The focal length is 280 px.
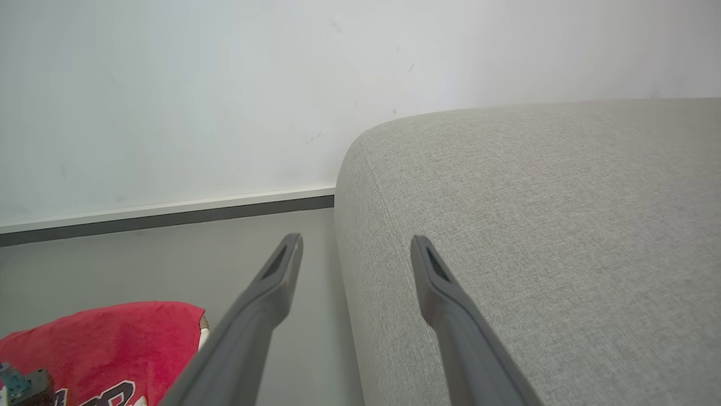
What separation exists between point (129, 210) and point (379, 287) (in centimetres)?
73.5

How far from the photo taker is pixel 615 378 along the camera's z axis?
0.131 m

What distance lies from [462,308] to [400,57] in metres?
0.609

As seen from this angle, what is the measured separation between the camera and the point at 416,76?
1.939 feet

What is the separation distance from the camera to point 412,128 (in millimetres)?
353

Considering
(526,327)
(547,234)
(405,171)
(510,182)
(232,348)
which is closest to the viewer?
(232,348)

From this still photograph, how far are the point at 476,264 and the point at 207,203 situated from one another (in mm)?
690

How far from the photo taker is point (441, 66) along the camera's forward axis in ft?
1.919

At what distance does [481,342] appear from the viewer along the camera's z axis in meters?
0.067

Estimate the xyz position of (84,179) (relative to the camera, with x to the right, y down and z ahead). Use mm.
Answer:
(-631, -102, 612)

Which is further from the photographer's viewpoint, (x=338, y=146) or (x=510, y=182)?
(x=338, y=146)

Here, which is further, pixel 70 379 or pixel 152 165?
pixel 152 165

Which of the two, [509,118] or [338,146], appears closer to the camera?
[509,118]

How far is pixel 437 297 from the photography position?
8.1 centimetres

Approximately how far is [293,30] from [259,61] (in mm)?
87

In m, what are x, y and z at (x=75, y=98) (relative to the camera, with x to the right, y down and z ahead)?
(-0.545, -0.242, 0.506)

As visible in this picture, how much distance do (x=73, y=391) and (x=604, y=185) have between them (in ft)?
2.048

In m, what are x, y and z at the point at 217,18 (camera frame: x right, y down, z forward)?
(-0.246, -0.358, 0.471)

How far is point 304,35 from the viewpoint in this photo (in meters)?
0.510

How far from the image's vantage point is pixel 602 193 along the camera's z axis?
0.714 feet

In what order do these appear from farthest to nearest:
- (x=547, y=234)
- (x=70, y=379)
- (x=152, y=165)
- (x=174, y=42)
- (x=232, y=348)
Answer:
1. (x=152, y=165)
2. (x=174, y=42)
3. (x=70, y=379)
4. (x=547, y=234)
5. (x=232, y=348)

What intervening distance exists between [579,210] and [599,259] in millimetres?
49

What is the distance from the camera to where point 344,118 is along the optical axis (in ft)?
2.053
